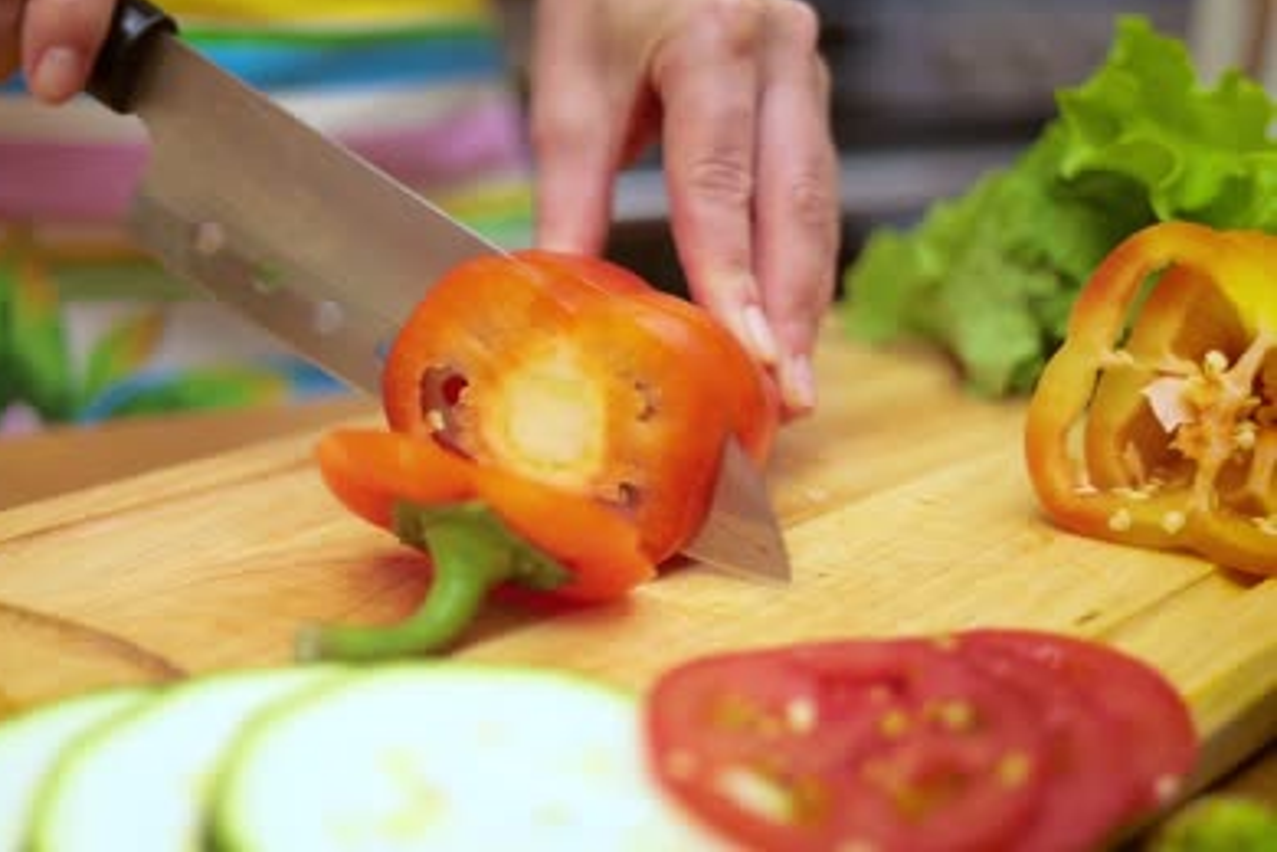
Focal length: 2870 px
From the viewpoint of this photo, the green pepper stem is 587 millimetres away.
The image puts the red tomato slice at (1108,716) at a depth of 527 millimetres.
